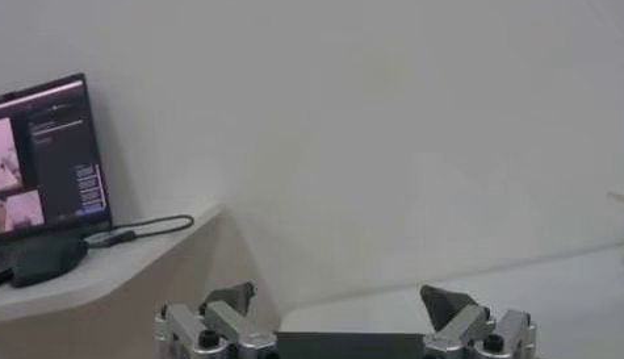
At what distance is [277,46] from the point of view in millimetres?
679

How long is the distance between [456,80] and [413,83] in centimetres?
6.5

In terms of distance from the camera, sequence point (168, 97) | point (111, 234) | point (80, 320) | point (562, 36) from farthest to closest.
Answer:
point (80, 320)
point (168, 97)
point (562, 36)
point (111, 234)

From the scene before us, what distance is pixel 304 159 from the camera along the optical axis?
69.4 centimetres

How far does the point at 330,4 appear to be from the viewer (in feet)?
2.17

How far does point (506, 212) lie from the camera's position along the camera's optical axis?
26.16 inches

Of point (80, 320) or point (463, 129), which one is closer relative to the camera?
point (463, 129)

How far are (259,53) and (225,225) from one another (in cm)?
28.3

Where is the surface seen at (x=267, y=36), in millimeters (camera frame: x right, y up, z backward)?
(-69, 221, -679)

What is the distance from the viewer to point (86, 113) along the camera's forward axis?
0.70m

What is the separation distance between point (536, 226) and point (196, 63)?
593mm

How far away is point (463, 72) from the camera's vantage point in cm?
65.0

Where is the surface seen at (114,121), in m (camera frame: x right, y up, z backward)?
(-0.327, 0.095, -0.726)

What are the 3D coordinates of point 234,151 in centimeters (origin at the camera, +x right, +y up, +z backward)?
(-12.5, 4.4, -70.7)

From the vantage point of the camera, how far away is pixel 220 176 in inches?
28.14

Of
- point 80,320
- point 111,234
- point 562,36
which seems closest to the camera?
point 111,234

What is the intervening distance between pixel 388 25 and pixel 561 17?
0.25 m

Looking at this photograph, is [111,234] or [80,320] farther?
[80,320]

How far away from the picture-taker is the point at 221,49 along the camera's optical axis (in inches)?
27.18

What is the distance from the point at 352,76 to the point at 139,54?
0.34 meters

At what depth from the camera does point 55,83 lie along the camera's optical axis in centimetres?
70.7

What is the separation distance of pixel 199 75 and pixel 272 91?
0.12m

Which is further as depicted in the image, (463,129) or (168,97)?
(168,97)
